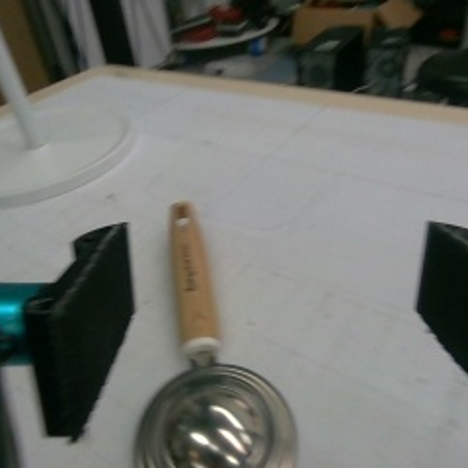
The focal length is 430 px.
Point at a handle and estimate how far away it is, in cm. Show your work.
Pixel: (194, 281)
Edge pixels: (176, 284), (209, 280)
Span in the image = √((209 - 176)² + (284 - 280)²) = 33 px
True span ≈ 1.9 cm
Depth = focal length · true span / span in the image = 430 · 1.9 / 33 = 24.8 cm
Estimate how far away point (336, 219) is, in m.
0.315
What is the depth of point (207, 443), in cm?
19.3
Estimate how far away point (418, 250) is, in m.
0.280
